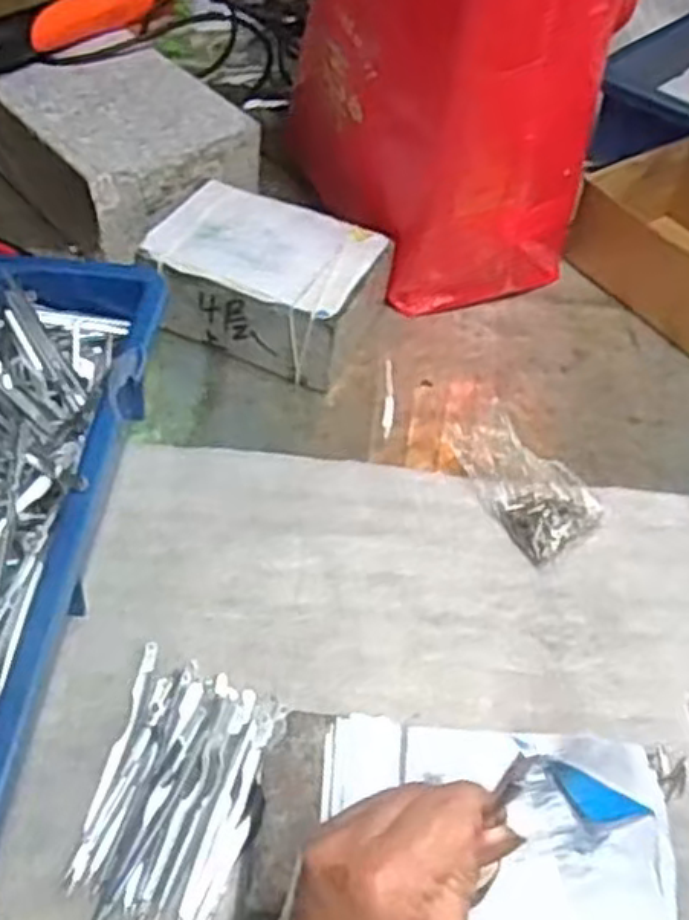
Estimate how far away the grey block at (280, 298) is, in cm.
67.2
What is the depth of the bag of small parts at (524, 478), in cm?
57.2
